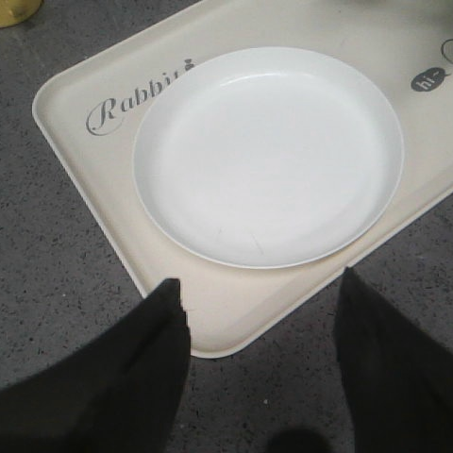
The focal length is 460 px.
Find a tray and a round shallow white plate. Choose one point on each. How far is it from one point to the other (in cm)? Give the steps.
Tray: at (433, 54), depth ≈ 36.7 cm
Round shallow white plate: at (268, 156), depth ≈ 33.2 cm
Difference across the image ≈ 15.5 cm
Depth difference = 36.7 - 33.2 = 3.5 cm
Straight-line distance = sqrt(difference across the image^2 + depth difference^2) = sqrt(15.5^2 + 3.5^2) = 15.9 cm
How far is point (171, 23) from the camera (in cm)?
40.2
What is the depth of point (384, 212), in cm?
30.4
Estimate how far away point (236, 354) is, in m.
0.267
